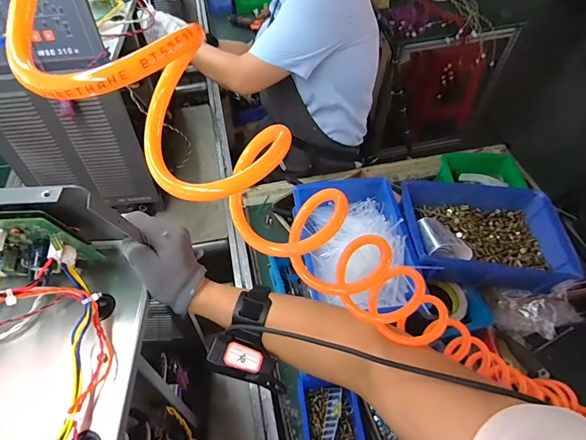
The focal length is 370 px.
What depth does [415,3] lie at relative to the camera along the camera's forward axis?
1763 mm

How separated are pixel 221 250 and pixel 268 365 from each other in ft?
1.890

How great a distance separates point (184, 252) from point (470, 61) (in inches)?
81.81

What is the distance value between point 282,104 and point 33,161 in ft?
1.987

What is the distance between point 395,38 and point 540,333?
1487mm

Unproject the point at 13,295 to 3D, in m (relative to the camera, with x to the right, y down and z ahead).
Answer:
(-0.222, 0.060, 0.269)

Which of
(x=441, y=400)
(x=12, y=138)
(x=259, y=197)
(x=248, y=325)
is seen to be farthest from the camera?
(x=259, y=197)

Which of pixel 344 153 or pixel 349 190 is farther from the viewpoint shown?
pixel 344 153

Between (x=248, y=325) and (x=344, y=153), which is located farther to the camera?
(x=344, y=153)

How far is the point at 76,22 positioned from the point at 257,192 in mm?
567

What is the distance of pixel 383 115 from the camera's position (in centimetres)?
193.2

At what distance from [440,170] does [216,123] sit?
0.724 m

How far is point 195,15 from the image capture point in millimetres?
1857

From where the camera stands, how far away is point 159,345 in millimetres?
629

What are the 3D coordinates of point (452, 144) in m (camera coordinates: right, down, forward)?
(0.909, -0.436, 2.230)

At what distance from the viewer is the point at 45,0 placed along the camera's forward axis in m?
0.576

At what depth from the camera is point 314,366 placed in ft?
1.278

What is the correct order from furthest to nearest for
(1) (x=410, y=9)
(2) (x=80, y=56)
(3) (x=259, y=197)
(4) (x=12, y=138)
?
(1) (x=410, y=9) → (3) (x=259, y=197) → (4) (x=12, y=138) → (2) (x=80, y=56)

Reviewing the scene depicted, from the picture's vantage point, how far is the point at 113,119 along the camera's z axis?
71.9 cm

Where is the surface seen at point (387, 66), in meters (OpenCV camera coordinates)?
(0.439, -0.731, 1.803)

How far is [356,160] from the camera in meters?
1.091

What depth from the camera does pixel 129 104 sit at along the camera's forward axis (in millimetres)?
721

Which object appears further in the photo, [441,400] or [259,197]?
[259,197]
